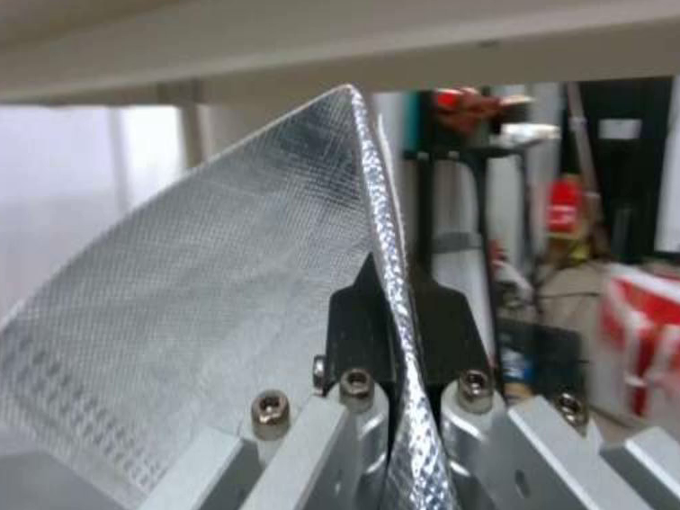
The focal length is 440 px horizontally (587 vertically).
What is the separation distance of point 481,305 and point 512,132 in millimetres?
339

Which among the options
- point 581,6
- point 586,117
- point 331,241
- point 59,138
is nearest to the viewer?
point 331,241

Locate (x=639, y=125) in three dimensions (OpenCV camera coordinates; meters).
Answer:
(1.629, -0.528, 2.321)

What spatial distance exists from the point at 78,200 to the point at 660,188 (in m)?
2.725

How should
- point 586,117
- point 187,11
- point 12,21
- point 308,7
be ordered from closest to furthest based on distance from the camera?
point 308,7 → point 187,11 → point 12,21 → point 586,117

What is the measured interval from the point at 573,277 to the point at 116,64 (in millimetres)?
2358

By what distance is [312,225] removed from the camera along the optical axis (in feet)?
0.563

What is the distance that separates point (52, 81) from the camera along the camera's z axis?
49.9 centimetres

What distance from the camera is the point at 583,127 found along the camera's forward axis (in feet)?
8.234

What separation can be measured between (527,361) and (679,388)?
1.202 ft

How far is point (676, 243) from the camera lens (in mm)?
2363

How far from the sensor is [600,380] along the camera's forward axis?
1187 mm

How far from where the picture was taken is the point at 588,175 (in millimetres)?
2526

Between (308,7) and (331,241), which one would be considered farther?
(308,7)

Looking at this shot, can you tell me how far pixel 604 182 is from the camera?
2.482 metres

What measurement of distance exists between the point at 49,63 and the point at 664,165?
2801 millimetres

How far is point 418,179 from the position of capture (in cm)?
103.5

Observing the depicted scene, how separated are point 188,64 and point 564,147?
2.694m

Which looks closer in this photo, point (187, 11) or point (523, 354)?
point (187, 11)

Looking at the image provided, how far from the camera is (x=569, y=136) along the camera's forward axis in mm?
2564

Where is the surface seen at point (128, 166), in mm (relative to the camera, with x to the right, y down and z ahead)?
(-682, -212, 1423)

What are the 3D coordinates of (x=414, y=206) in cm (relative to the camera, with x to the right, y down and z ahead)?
(19.7, -9.6, 116.5)

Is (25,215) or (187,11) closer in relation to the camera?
(187,11)
